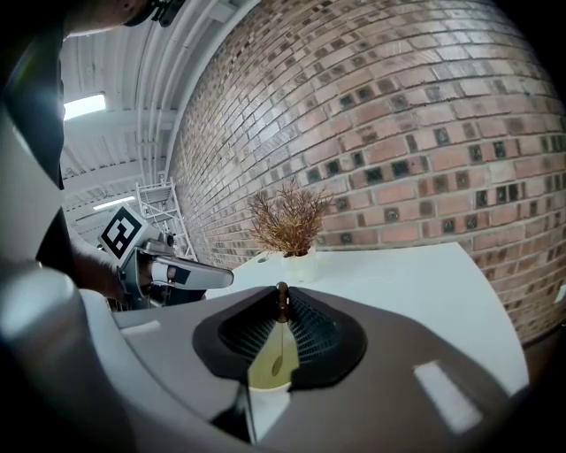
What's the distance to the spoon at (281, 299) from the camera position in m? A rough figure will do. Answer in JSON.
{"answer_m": 0.10}
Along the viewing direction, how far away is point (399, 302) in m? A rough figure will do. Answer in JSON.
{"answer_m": 0.18}
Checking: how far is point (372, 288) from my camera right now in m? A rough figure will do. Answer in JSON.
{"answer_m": 0.24}
